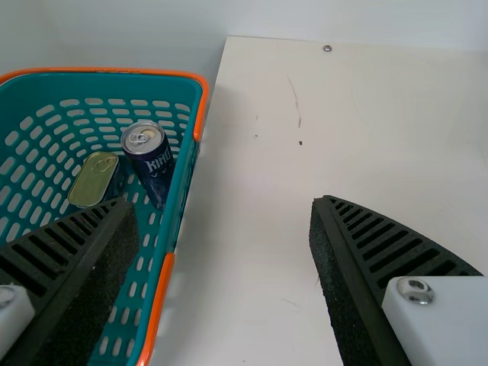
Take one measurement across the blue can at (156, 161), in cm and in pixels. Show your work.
True size: about 5.3 cm
Edges: (136, 173), (171, 154)
Apparent size = sqrt((171 - 136)^2 + (173 - 154)^2) = 40 px
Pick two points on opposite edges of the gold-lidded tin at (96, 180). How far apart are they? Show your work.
True size: about 7.1 cm
Edges: (79, 172), (120, 192)
Apparent size = sqrt((120 - 79)^2 + (192 - 172)^2) = 46 px
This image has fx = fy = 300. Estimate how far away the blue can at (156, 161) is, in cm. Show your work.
Depth = focal length * true size / apparent size = 300 * 5.3 / 40 = 39.8 cm
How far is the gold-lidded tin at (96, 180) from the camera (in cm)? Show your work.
Depth = focal length * true size / apparent size = 300 * 7.1 / 46 = 46.3 cm
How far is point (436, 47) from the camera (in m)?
0.486
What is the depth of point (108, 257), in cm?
9.1
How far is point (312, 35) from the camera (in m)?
0.494
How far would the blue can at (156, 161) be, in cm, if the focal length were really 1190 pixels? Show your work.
Depth = focal length * true size / apparent size = 1190 * 5.3 / 40 = 157.7 cm
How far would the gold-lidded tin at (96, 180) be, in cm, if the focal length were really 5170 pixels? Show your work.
Depth = focal length * true size / apparent size = 5170 * 7.1 / 46 = 798.0 cm
